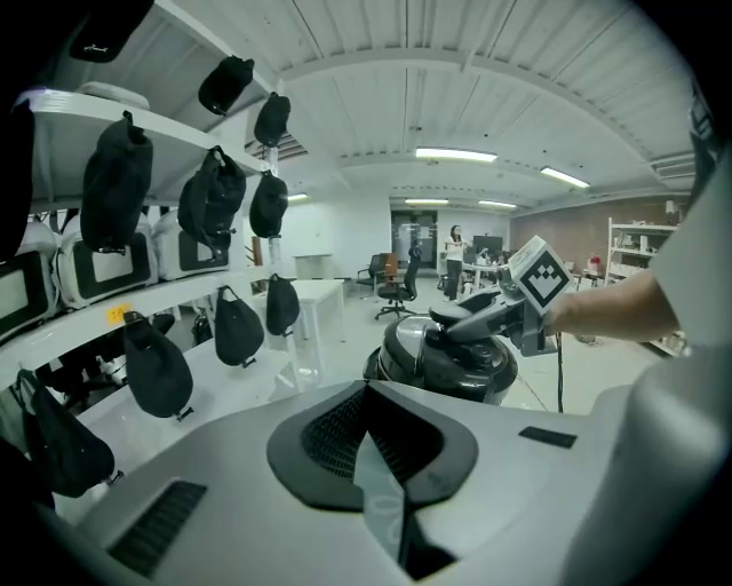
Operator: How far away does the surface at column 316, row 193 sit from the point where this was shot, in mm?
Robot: 4137 mm
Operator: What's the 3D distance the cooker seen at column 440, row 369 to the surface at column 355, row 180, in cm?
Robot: 471.9 cm
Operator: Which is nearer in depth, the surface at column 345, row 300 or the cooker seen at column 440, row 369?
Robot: The cooker seen at column 440, row 369
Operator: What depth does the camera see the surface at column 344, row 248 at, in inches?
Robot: 171.8 in
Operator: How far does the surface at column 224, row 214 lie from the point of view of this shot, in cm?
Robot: 37.1 cm
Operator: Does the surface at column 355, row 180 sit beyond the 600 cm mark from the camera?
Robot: Nope
